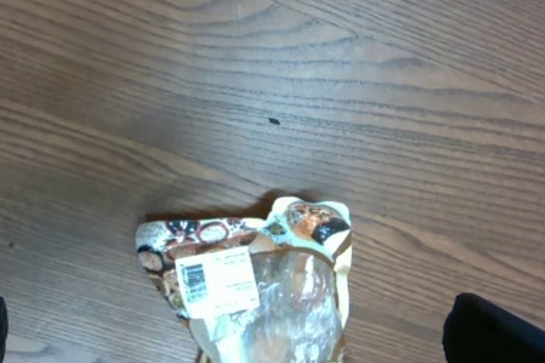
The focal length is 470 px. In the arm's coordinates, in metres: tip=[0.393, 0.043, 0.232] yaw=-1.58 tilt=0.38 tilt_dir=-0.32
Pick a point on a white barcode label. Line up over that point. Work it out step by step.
White barcode label: at (215, 275)
Spot straight below the gripper: (181, 164)
Gap right in the image ≈ 0.021 m
Gap up in the image ≈ -0.069 m
Image right, in the arm's axes = (cos(yaw), sin(yaw)) = (cos(-1.58), sin(-1.58)) = (-0.009, -1.000)
Image up, in the arm's axes = (-sin(yaw), cos(yaw)) = (1.000, -0.009)
Move = gap right * image right + gap up * image up = 0.021 * (-0.009, -1.000) + (-0.069) * (1.000, -0.009) = (-0.069, -0.020) m
Goal = tip + move = (0.393, 0.043) + (-0.069, -0.020) = (0.324, 0.023) m
Distance to move = sqrt((-0.069)^2 + (-0.020)^2) = 0.072 m
Lined up before the move (within 0.02 m)? 0.072 >= 0.02, so no
